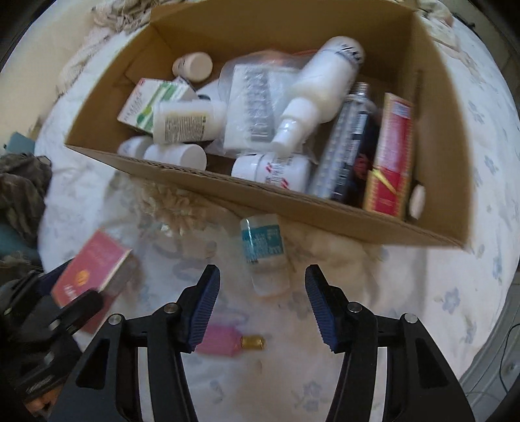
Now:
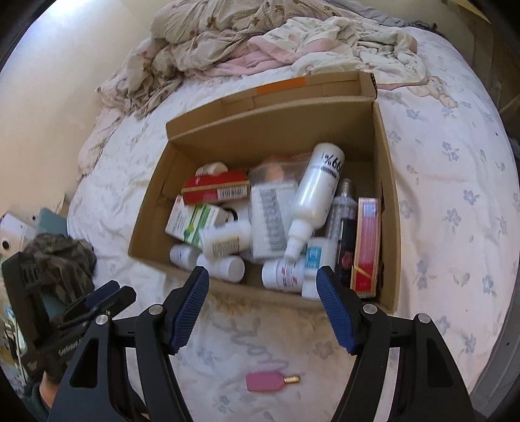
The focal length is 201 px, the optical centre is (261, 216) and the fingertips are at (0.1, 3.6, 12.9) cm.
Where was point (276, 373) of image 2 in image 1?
[230, 330]
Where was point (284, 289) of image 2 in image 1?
[266, 186]
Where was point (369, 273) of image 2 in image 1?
[395, 187]
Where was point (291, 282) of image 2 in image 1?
[279, 186]
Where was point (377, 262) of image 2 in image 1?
[408, 177]
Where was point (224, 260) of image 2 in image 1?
[177, 146]
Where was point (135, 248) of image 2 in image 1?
[76, 135]
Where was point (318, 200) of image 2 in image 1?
[332, 83]
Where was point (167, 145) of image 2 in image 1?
[145, 27]
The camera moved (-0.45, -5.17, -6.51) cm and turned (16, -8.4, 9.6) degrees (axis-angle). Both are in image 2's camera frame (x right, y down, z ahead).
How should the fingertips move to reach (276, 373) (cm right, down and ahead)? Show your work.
In image 1: (230, 330)
Lens distortion: too large to triangulate
Depth ≈ 17.5 cm
Right of the camera ≈ 1.7 cm
Down from the camera ≈ 17.9 cm
From the fingertips = (right, down, depth) − fingertips = (1.7, 17.9, 17.5) − (0.1, 3.6, 12.9) = (1.6, 14.3, 4.6) cm
Between the fingers? no
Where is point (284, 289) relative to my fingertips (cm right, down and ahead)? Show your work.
In image 1: (266, 186)
Lens distortion: too large to triangulate
Depth ≈ 19.2 cm
Right of the camera ≈ 2.3 cm
Down from the camera ≈ 7.4 cm
From the fingertips = (right, down, depth) − fingertips = (2.3, 7.4, 19.2) − (0.1, 3.6, 12.9) = (2.2, 3.8, 6.3) cm
Between the fingers? no
